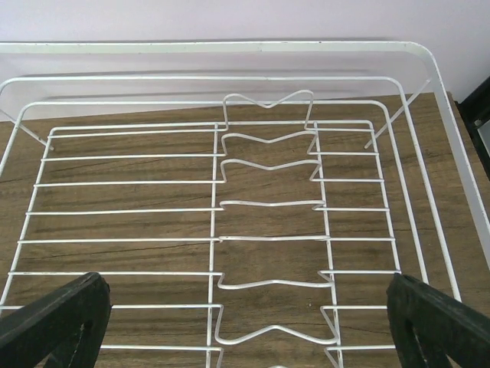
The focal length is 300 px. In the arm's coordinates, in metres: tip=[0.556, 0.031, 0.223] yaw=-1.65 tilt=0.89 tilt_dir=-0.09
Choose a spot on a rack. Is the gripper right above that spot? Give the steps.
Rack: pixel (310, 128)
Going straight down, the gripper lands at: (246, 316)
Gap right in the picture ≈ 0.075 m
Gap up in the picture ≈ 0.205 m
Picture right, in the arm's axes = (cos(yaw), sin(yaw)) = (cos(-1.65), sin(-1.65)) = (-0.079, -0.997)
Picture up, in the arm's axes = (-sin(yaw), cos(yaw)) = (0.997, -0.079)
Move = gap right * picture right + gap up * picture up = 0.075 * (-0.079, -0.997) + 0.205 * (0.997, -0.079) = (0.198, -0.091) m
Target = tip + move = (0.556, 0.031) + (0.198, -0.091) = (0.754, -0.060) m
Distance to move = sqrt(0.198^2 + (-0.091)^2) = 0.218 m
Lined up (within 0.02 m)? 0.218 >= 0.02, so no
